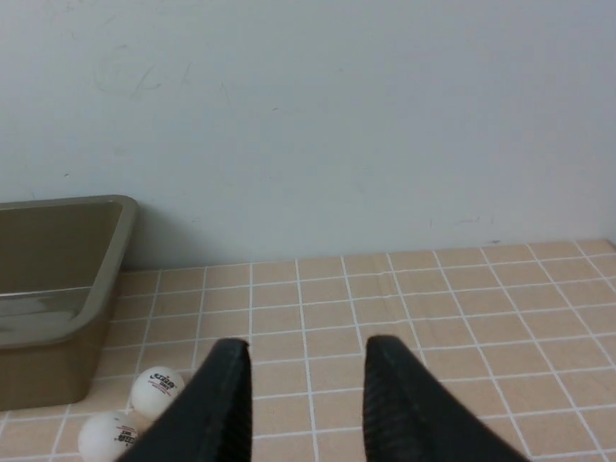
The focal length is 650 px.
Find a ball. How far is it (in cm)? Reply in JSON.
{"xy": [158, 385], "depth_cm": 48.0}
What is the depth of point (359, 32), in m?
0.58
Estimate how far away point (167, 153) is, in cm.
63.8
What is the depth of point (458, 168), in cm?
64.3
